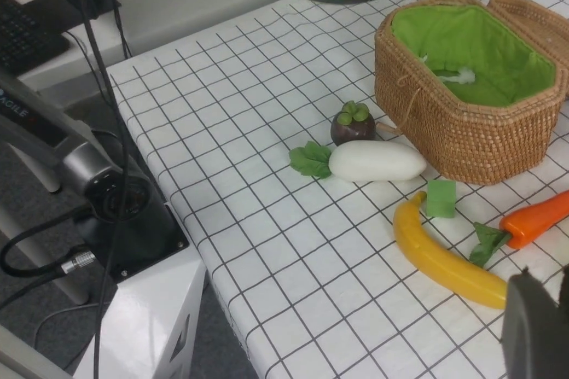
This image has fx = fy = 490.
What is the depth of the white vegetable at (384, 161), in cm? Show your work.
Real size: about 12.7 cm
Opposite edges: (329, 161), (425, 161)
Size in pixels = 425 - 329 = 96 px
Depth = focal length * real size / size in pixels = 490 * 12.7 / 96 = 64.8 cm
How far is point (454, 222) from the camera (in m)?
0.621
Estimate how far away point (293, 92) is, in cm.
80.2
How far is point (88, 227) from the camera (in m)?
0.550
